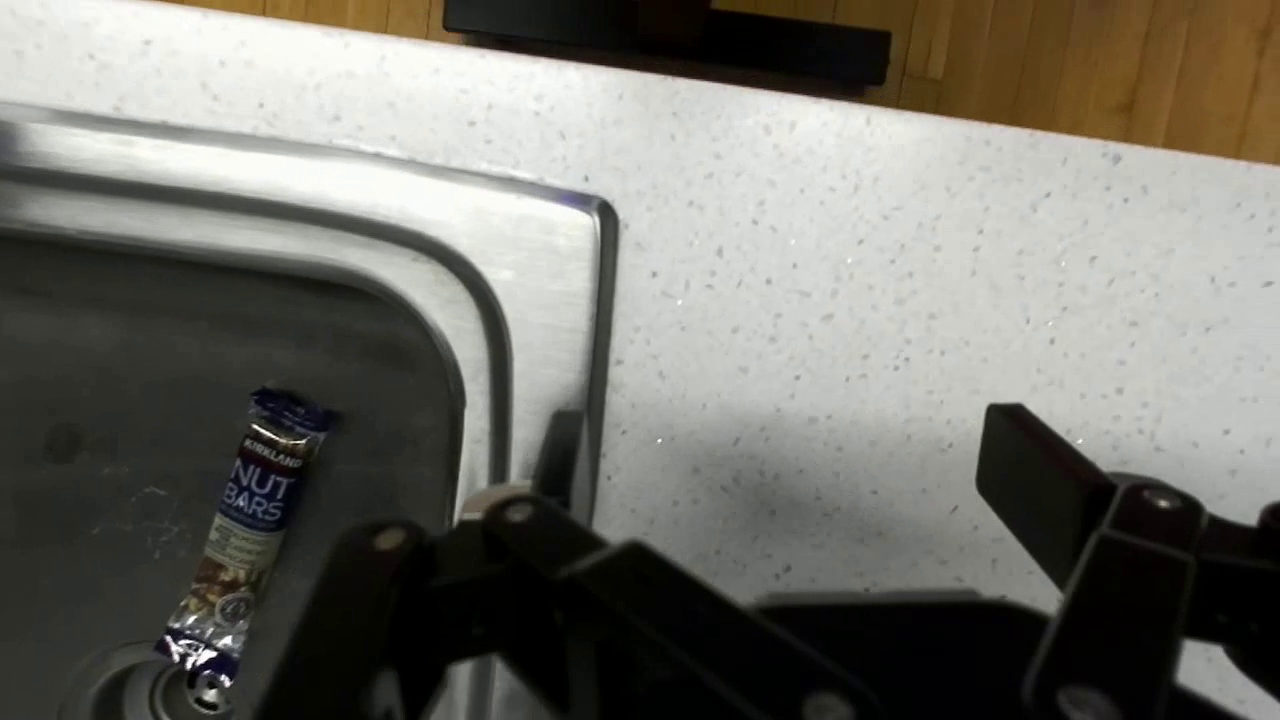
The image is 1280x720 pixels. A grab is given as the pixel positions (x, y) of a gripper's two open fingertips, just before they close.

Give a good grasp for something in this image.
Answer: [[202, 514], [300, 551]]

